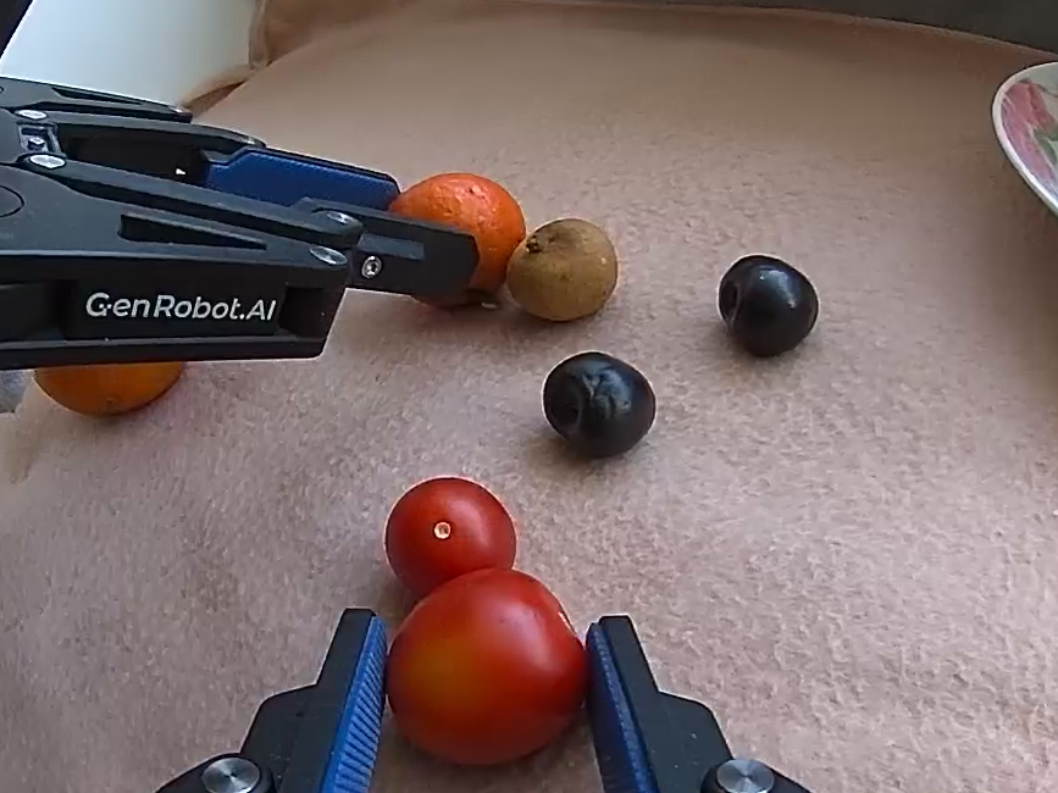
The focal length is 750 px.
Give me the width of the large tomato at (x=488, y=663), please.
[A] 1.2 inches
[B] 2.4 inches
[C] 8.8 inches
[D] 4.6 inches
A
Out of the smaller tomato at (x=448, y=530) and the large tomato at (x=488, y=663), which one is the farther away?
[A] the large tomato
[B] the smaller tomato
B
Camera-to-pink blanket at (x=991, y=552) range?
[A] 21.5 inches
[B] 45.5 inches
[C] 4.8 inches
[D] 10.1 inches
C
